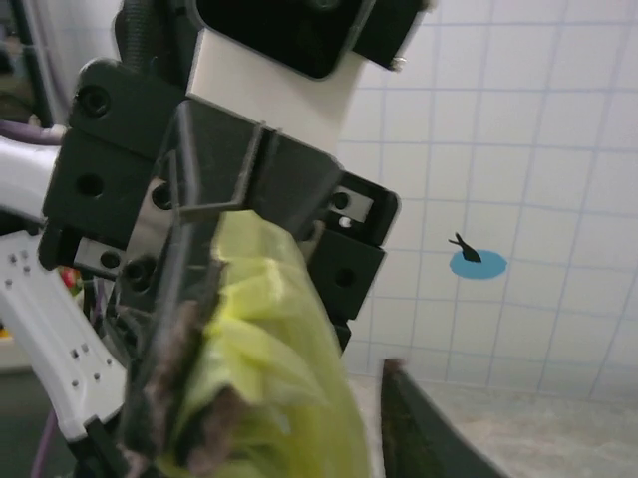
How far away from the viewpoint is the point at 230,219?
62mm

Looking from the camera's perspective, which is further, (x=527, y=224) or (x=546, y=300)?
(x=546, y=300)

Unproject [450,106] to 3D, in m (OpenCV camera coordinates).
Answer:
(0.171, -0.180, 0.522)

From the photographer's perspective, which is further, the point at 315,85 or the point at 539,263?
the point at 539,263

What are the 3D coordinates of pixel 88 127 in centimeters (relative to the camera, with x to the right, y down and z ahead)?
(-6.2, -3.0, 10.2)

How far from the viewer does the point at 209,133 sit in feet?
0.286

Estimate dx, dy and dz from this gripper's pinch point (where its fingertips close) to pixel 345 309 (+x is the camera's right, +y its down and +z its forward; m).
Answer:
(0.006, -0.010, 0.044)

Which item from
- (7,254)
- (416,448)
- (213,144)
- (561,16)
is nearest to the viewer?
(416,448)

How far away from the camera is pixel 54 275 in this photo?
36.9cm

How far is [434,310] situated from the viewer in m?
0.637

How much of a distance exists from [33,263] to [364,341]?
0.494 m

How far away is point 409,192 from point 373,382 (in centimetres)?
30.7

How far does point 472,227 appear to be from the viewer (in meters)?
0.578

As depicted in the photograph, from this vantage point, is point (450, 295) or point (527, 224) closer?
point (527, 224)

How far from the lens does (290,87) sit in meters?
0.102

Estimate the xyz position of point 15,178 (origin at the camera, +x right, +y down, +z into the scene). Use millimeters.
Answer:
(-213, -42, 267)

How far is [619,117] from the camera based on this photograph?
49.6cm

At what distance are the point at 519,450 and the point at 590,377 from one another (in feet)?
0.764

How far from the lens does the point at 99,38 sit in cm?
55.9

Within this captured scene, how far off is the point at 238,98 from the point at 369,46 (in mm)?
39

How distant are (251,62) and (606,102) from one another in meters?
0.563

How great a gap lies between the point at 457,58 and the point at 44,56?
577 mm

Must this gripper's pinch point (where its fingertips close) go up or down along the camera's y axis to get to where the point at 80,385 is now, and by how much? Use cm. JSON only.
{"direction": "down", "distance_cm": 9.9}

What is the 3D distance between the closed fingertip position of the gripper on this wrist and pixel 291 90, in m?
0.075

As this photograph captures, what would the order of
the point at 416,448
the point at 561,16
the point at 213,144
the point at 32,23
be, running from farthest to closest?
the point at 32,23 → the point at 561,16 → the point at 213,144 → the point at 416,448

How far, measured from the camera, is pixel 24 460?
485 mm

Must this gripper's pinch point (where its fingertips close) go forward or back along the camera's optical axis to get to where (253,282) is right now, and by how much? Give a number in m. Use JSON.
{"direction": "back", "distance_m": 0.043}
